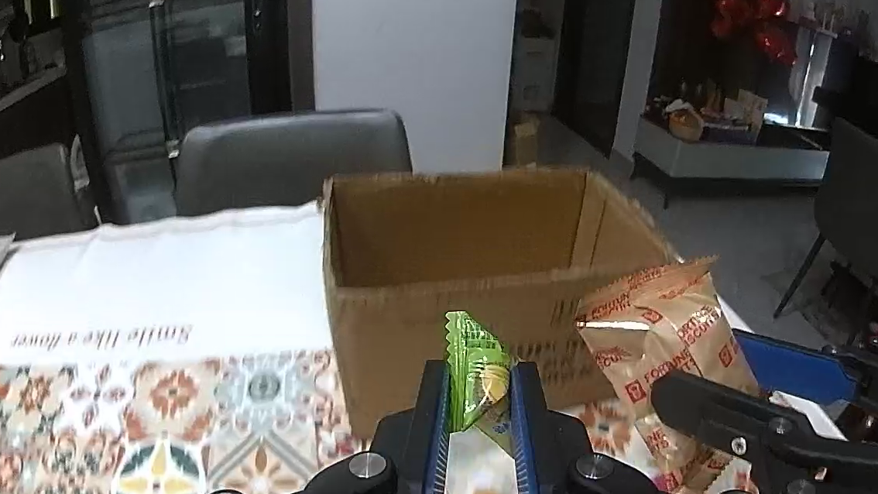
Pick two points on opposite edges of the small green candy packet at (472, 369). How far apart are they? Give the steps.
Actual span ~ 1.6 cm
Endpoints: (448, 371), (510, 368)
Span in pixels = sqrt((510 - 448)**2 + (371 - 368)**2) = 62 px
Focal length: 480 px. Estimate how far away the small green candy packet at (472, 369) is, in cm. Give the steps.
Distance from the camera = focal length * actual span / span in pixels = 480 * 1.6 / 62 = 12.4 cm
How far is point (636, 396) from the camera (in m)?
0.151
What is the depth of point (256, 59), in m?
1.229
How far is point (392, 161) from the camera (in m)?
0.704
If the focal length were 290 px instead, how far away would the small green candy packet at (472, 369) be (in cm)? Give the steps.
Distance from the camera = focal length * actual span / span in pixels = 290 * 1.6 / 62 = 7.5 cm
